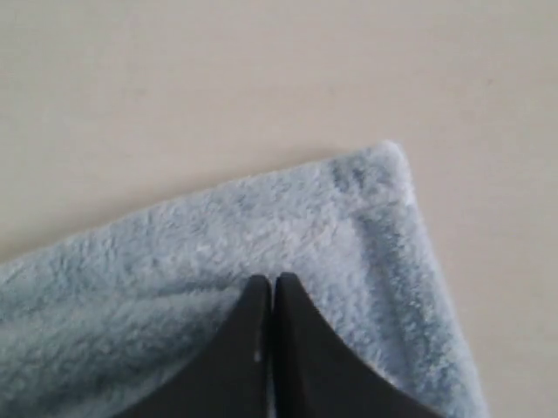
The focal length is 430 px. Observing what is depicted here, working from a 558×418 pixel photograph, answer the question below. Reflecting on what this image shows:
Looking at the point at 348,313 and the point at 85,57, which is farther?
the point at 85,57

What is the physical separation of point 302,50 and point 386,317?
100mm

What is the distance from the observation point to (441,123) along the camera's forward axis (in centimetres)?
15.4

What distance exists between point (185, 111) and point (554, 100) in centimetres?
13.4

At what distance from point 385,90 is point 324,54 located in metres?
0.026

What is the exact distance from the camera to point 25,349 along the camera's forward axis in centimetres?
11.7

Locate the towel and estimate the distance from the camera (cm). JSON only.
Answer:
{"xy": [261, 235], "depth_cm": 13.2}

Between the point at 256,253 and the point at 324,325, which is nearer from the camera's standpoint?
the point at 324,325

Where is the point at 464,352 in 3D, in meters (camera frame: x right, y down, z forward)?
(0.054, 0.047, 0.126)

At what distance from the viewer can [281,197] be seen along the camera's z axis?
5.34 inches

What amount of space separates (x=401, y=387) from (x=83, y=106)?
13.7 cm

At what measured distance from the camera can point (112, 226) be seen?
130 mm

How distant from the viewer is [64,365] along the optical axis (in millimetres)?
117

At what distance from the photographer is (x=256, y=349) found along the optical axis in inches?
3.11

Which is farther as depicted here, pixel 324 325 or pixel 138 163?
pixel 138 163

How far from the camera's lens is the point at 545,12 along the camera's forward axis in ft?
0.562

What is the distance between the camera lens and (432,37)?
6.53 inches

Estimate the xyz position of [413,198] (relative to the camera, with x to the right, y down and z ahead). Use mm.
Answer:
(44, 3, 138)
